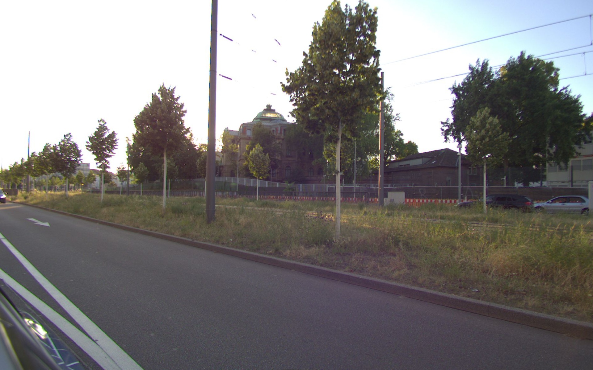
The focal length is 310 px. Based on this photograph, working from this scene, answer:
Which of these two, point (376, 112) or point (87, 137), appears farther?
point (87, 137)

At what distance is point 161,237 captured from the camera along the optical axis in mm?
9033

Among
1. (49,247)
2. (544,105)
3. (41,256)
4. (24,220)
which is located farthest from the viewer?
(544,105)

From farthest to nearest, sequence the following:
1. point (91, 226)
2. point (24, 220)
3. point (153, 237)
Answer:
point (24, 220)
point (91, 226)
point (153, 237)

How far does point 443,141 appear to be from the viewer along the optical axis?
42786 mm

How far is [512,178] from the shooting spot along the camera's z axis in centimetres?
3449

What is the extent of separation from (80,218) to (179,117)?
7047 millimetres

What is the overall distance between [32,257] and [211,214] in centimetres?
551

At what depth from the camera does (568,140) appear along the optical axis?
28960 millimetres

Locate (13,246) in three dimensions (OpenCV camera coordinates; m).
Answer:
(-7.34, 1.61, 8.12)

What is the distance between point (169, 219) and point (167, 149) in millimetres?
3237

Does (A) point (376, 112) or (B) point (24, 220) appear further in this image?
(B) point (24, 220)

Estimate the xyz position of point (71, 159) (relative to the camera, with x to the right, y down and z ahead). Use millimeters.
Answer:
(-19962, -2187, 27880)

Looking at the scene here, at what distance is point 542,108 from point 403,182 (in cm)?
3035

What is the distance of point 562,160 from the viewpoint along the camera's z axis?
103 feet

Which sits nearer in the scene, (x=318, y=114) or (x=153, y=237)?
(x=318, y=114)

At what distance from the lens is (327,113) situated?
7.14 metres

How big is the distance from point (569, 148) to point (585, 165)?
7127 millimetres

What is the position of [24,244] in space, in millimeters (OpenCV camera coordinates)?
(-7309, 1607, 8431)

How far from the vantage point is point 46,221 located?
14282 millimetres

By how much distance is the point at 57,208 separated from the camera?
20.8 m

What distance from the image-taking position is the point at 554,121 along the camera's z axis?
3026cm

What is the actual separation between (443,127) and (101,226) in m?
42.1
